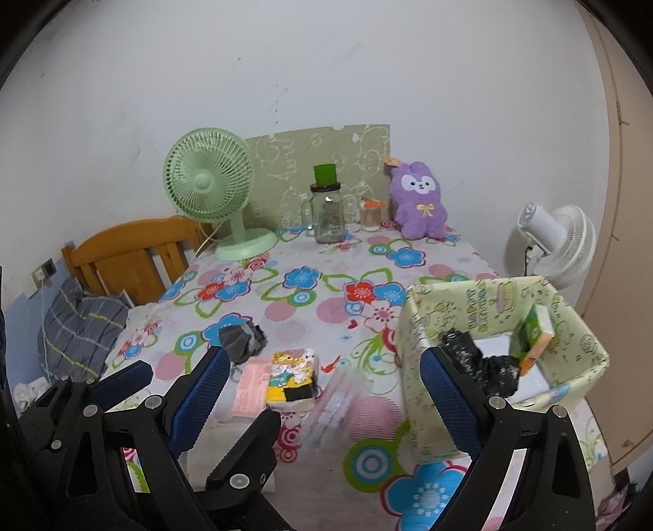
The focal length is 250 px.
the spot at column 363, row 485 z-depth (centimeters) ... 16.4
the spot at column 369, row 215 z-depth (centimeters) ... 61.9
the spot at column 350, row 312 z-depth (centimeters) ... 37.5
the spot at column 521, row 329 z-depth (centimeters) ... 23.2
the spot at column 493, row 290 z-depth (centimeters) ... 23.5
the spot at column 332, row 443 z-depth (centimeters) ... 20.5
